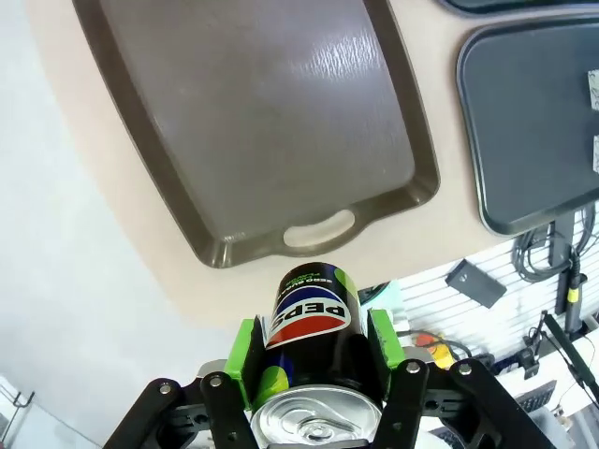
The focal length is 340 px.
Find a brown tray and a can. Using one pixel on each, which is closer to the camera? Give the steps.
Brown tray: at (273, 114), depth ≈ 33.0 cm
Can: at (319, 397), depth ≈ 10.2 cm
Depths: 10.2 < 33.0
Answer: can
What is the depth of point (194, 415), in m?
0.095
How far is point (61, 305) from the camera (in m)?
1.120
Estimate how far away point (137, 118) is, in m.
0.318
